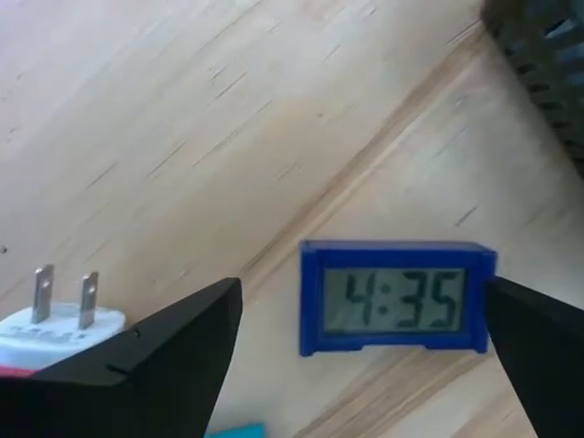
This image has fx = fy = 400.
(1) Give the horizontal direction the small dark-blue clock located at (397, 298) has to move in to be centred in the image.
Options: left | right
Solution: left
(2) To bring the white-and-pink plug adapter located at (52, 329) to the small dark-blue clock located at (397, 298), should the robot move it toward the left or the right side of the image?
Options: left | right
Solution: right
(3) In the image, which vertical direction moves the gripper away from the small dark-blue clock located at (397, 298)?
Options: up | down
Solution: up
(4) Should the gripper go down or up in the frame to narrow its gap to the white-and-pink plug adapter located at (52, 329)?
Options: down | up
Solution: down
